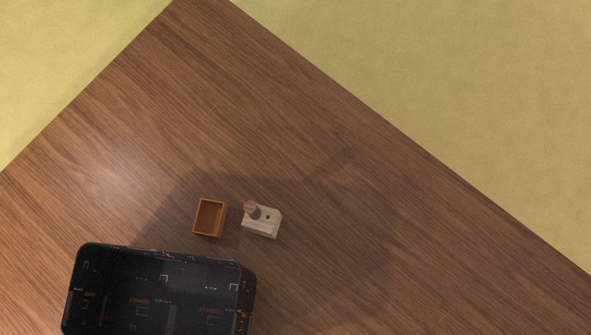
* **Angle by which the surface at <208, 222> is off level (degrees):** 0°
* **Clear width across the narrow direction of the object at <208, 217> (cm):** 4.7 cm
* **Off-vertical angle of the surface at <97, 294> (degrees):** 0°
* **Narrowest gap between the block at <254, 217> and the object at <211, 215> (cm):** 5.2 cm
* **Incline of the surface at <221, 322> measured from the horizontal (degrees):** 0°
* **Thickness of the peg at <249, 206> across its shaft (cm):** 2.5 cm
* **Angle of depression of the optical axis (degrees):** 73°
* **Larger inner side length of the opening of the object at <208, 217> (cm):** 6.8 cm
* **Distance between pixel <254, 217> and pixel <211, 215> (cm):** 13.9 cm
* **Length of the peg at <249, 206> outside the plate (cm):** 6.5 cm
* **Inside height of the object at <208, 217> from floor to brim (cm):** 2.9 cm
